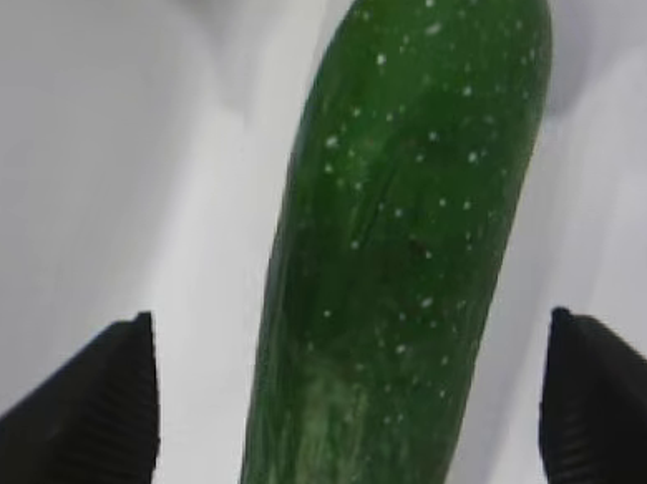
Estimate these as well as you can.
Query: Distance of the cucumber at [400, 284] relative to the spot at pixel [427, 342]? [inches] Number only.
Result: 0.5
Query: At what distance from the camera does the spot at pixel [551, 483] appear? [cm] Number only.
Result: 11.8
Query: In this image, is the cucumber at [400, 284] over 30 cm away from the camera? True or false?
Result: false
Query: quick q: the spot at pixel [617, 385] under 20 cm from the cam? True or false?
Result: true
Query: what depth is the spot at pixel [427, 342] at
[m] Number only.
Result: 0.146
